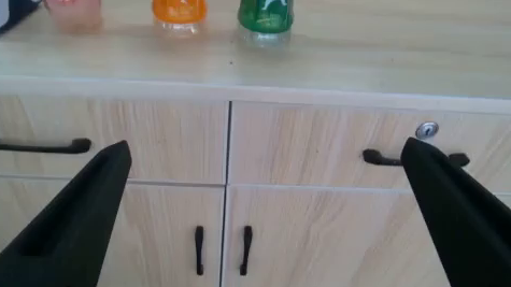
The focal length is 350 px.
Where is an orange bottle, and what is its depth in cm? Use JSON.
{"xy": [181, 8], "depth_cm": 40.4}
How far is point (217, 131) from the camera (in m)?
0.39
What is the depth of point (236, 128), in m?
0.39
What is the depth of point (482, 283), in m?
0.08
